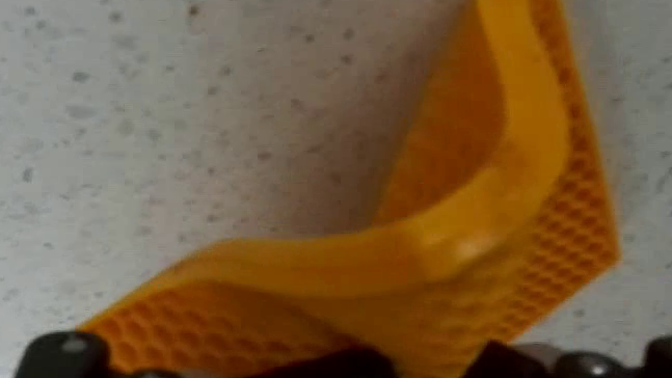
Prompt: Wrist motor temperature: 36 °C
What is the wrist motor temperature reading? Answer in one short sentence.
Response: The wrist motor temperature is 36 °C.

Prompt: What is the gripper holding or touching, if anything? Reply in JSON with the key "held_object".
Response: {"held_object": "orange textured sheet"}

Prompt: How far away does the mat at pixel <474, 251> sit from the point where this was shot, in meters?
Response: 0.142 m

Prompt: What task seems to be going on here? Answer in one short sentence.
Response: The robot seems to be handling or folding a flexible item on a speckled surface.

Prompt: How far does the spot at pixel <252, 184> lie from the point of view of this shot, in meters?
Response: 0.194 m

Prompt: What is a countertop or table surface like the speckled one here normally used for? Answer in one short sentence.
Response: It is normally used for placing things on and working at.

